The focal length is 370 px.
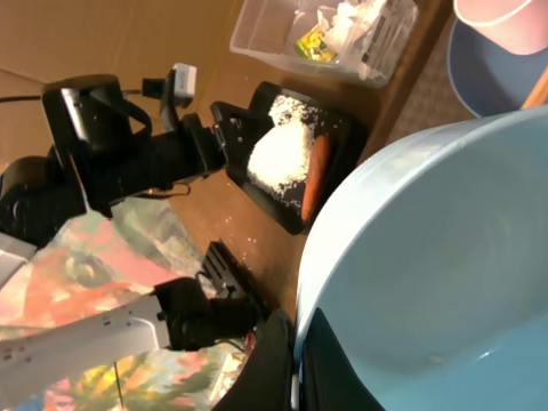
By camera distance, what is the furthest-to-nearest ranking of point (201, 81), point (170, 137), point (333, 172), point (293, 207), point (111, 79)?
point (201, 81) > point (293, 207) > point (333, 172) > point (170, 137) > point (111, 79)

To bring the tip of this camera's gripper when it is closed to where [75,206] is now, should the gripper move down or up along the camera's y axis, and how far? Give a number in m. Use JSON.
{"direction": "up", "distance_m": 0.034}

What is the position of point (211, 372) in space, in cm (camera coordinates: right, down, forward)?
(-24.9, 67.5, 150.5)

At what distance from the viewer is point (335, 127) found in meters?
0.539

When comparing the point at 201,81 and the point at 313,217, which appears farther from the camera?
the point at 201,81

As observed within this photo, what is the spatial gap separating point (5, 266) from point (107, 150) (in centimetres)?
14.6

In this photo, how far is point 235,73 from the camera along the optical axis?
837 mm

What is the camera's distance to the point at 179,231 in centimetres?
113.0

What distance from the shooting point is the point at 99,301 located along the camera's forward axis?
3.592 feet

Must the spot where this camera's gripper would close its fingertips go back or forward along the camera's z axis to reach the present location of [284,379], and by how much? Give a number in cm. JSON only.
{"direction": "back", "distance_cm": 2.9}

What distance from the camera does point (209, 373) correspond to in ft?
4.926

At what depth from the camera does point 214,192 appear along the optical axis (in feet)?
2.695

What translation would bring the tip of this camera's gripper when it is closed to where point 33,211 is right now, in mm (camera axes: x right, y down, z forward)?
(-223, -29, 250)

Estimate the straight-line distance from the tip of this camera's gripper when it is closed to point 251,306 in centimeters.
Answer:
50.8

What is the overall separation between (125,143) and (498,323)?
0.349 m

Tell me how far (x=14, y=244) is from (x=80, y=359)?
6.97 inches

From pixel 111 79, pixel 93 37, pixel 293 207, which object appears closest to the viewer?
pixel 111 79

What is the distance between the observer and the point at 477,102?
335mm

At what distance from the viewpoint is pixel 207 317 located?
20.71 inches

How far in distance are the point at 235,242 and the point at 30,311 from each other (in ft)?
2.239

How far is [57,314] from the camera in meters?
1.050

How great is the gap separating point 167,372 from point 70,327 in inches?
41.85

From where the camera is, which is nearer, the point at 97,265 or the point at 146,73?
the point at 146,73

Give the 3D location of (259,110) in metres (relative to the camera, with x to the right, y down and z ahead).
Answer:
(-0.026, -0.181, 0.702)

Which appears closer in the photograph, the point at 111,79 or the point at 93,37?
the point at 111,79

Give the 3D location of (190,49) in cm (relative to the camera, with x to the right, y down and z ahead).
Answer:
(-20.6, -38.6, 92.1)

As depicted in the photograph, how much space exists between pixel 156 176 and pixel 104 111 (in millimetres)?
82
